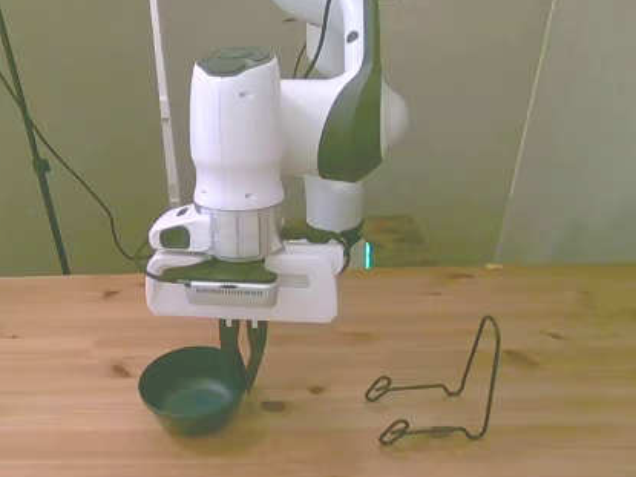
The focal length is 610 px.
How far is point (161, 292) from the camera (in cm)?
62.3
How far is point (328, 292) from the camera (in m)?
0.59
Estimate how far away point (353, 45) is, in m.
0.61
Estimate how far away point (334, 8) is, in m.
0.65
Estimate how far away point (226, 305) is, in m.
0.62
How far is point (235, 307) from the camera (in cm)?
61.8
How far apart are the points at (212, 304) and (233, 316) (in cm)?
2.6
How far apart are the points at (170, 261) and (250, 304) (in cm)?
9.1
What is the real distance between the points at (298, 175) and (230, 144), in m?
0.12
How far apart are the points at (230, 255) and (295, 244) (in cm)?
7.0
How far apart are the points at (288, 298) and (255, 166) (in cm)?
13.9
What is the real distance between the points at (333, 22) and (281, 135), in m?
0.22
